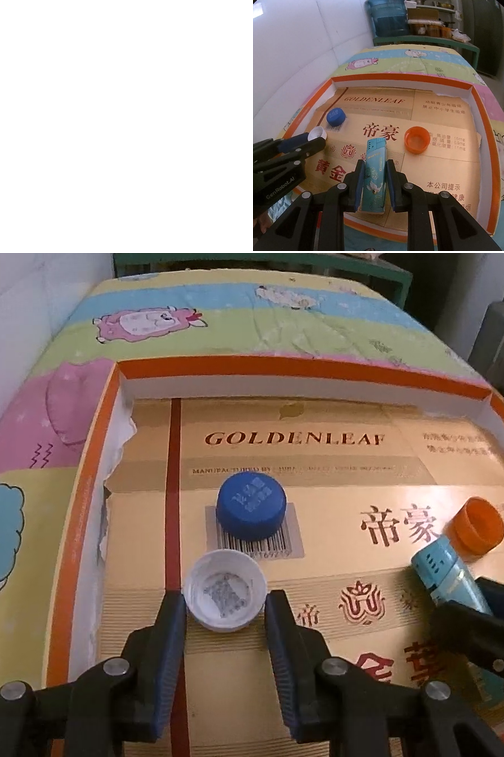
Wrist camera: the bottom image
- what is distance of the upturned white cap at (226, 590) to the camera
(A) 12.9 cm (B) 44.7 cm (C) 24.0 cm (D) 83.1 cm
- A
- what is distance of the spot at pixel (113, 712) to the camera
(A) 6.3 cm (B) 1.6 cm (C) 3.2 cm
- A
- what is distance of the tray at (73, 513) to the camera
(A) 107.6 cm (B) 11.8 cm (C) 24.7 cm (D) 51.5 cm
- B
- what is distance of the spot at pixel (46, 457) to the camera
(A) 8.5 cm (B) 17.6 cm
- B
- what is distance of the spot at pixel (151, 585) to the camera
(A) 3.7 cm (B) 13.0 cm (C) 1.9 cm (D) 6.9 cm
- B
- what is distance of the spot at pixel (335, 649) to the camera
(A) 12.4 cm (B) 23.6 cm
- A
